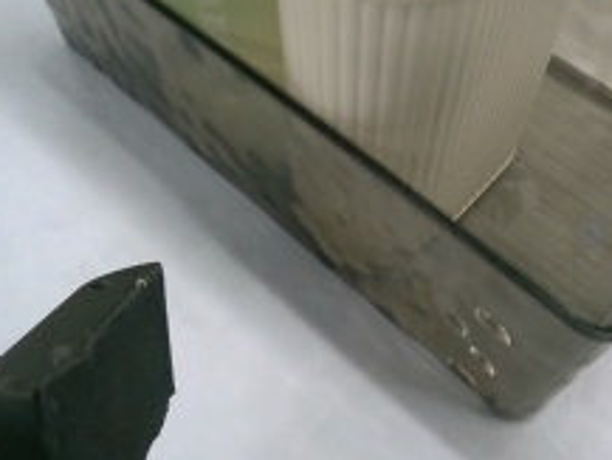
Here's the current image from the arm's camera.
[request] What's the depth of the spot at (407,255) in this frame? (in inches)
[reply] 6.5 in
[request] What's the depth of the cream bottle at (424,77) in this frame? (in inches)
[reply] 5.5 in
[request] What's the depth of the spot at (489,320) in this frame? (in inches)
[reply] 6.0 in
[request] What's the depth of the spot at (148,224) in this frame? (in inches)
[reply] 9.3 in
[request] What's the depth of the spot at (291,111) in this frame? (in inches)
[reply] 6.4 in
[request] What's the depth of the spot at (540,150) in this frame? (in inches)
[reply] 9.6 in
